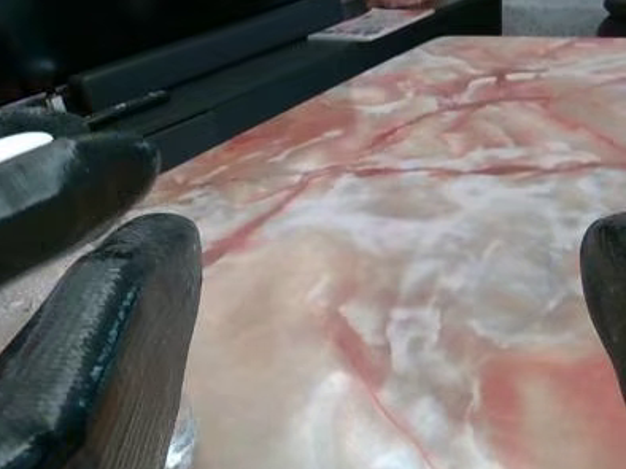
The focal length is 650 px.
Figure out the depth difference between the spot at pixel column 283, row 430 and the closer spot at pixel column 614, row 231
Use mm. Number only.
165
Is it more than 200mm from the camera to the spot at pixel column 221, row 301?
yes
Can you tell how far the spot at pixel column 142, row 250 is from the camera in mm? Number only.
79
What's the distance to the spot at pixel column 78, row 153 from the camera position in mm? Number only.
162
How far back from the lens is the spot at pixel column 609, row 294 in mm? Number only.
95
